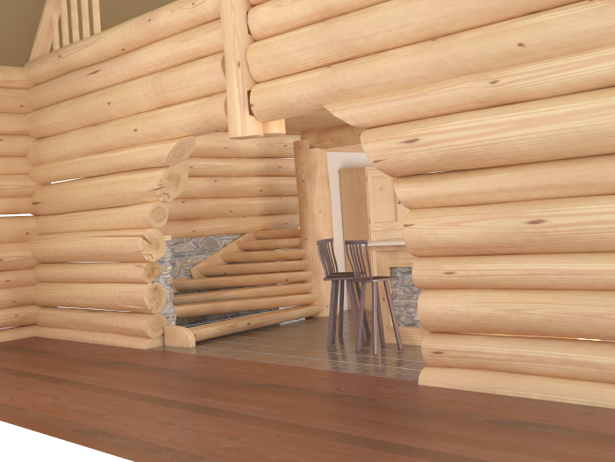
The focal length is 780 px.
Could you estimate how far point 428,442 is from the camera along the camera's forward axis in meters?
5.47

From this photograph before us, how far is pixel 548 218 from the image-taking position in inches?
252

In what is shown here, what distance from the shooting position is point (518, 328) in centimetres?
668

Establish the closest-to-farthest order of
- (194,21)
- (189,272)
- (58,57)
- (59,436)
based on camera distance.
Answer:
(59,436), (194,21), (58,57), (189,272)

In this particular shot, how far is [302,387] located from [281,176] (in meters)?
7.18

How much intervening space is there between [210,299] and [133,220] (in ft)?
6.59

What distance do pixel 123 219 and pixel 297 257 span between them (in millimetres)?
3253

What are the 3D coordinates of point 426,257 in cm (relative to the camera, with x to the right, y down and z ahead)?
(112, 25, 739)

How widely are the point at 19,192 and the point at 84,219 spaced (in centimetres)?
158

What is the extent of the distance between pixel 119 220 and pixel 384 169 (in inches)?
189

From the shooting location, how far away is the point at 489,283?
687cm

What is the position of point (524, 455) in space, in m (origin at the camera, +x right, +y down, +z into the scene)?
(1.38, 1.43, 5.07)

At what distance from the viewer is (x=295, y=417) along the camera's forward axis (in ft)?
20.8

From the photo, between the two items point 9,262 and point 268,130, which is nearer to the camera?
point 268,130

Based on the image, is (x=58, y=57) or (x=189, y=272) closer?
(x=58, y=57)

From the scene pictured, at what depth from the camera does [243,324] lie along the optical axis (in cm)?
1125

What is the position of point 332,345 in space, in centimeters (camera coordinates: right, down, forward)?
(32, 143, 980)

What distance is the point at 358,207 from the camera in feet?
43.2

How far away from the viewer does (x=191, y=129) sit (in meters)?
9.63

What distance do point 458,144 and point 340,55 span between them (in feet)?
5.83

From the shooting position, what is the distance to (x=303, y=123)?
1166 cm

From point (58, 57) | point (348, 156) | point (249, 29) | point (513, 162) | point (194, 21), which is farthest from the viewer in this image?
point (348, 156)
